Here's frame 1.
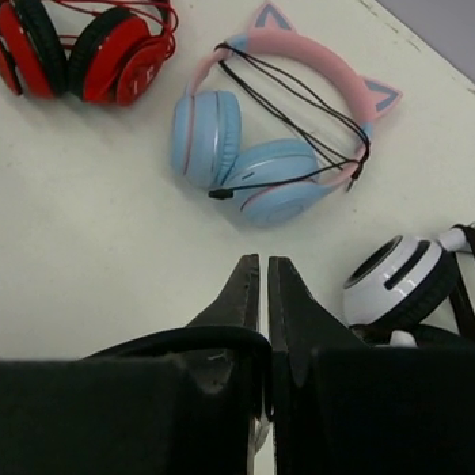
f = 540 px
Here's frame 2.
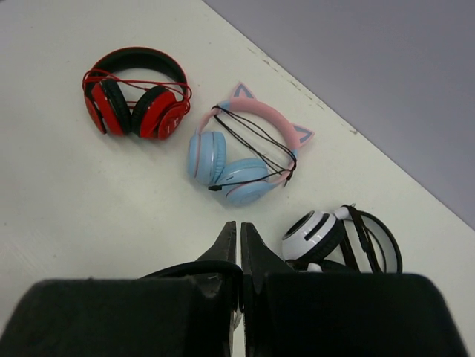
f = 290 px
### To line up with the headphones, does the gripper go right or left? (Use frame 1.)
Left

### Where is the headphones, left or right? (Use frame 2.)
Left

